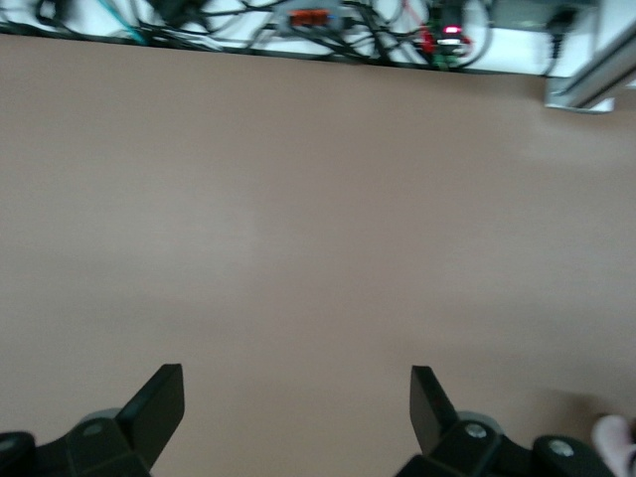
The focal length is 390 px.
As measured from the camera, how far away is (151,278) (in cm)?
55.1

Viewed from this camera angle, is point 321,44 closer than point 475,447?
No

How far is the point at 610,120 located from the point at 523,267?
22.7cm

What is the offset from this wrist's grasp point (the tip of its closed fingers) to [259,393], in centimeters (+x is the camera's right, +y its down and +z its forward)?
(-7.4, 14.5, 36.4)

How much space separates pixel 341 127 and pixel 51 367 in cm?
54.5

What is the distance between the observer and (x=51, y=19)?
579 mm

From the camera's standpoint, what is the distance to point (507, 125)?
0.517 metres

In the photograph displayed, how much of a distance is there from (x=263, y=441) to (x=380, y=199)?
36.8 cm

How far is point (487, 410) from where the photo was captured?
1.637 ft

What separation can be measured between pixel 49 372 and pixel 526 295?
2.231 feet

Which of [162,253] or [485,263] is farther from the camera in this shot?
[162,253]

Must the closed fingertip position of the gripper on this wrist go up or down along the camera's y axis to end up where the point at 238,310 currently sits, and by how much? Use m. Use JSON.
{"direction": "down", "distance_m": 0.032}

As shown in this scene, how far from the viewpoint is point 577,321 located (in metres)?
0.494

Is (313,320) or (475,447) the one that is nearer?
(475,447)

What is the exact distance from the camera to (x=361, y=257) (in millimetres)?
525

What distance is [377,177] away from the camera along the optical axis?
0.529m

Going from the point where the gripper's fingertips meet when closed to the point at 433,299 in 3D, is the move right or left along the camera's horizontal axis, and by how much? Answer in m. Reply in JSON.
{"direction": "right", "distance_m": 0.160}

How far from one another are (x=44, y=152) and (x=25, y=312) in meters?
0.241

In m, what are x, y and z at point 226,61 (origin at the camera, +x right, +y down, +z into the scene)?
(-0.139, -0.266, 0.560)

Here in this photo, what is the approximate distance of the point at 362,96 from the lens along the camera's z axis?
53.8 cm

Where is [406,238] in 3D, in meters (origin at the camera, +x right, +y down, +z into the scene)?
(0.116, -0.006, 0.521)

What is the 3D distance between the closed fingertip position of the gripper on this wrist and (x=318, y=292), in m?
0.364

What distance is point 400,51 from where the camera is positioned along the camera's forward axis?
531mm

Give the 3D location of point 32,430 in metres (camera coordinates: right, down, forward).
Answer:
(-0.420, 0.273, 0.556)

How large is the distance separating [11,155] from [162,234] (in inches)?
10.77
